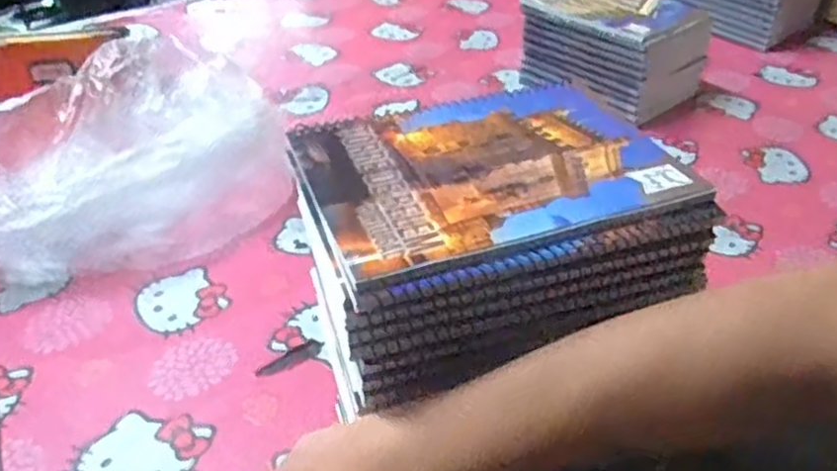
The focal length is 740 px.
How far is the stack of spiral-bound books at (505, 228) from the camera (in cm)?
41.7
